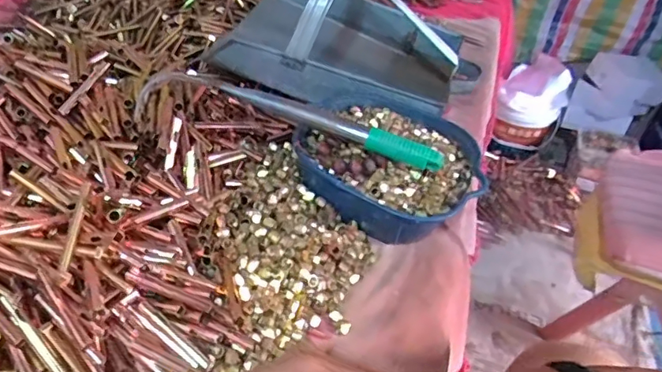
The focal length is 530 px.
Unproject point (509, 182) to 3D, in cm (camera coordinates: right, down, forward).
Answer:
(50.5, -1.2, 156.1)

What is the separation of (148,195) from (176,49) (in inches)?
17.19

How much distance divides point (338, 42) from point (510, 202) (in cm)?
75.8

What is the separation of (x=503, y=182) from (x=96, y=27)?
1.15 metres

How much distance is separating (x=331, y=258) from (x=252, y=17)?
567 millimetres

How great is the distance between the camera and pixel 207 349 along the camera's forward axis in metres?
0.48

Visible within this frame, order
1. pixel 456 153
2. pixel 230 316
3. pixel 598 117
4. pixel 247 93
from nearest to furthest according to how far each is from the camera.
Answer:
pixel 230 316 → pixel 247 93 → pixel 456 153 → pixel 598 117

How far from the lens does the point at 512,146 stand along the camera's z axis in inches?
65.51

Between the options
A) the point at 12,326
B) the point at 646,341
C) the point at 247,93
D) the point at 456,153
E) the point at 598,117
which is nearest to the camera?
the point at 12,326

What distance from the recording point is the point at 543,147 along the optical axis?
167.3 cm

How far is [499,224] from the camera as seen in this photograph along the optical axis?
142.4cm

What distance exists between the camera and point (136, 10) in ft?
3.12

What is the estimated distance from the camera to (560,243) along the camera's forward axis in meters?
1.41

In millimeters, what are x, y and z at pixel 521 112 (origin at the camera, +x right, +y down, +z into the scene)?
(561, -222, 1620)

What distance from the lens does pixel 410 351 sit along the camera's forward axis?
52.7 centimetres

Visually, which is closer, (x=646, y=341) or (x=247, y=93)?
(x=247, y=93)

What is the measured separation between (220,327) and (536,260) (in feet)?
3.45

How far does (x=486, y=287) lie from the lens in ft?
4.14

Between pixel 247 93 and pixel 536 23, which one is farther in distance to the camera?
pixel 536 23

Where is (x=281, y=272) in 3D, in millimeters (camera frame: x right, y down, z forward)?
(-53, 90, 550)

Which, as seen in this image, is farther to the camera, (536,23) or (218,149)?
(536,23)

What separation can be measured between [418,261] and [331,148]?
16.5 cm

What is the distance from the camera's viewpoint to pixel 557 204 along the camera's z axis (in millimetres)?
1504
